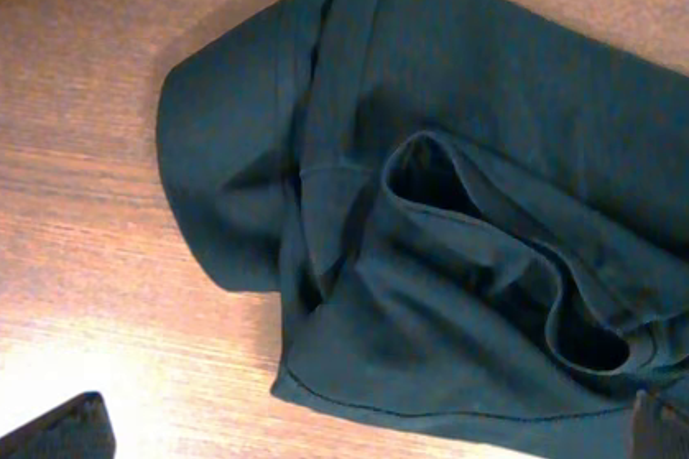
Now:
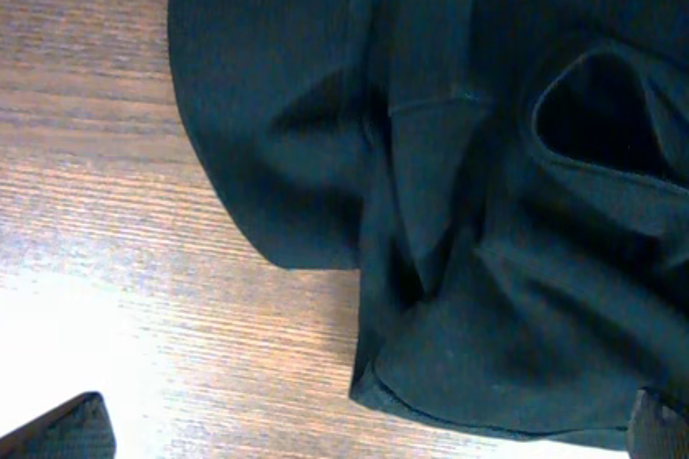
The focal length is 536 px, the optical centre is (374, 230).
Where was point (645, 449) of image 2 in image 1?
on the gripper
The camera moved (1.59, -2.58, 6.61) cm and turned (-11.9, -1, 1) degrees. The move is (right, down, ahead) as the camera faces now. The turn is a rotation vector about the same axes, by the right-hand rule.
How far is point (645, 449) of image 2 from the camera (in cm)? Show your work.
Match in image 1: it moves with the camera, so can't triangulate
Depth by eye: about 9.0 cm
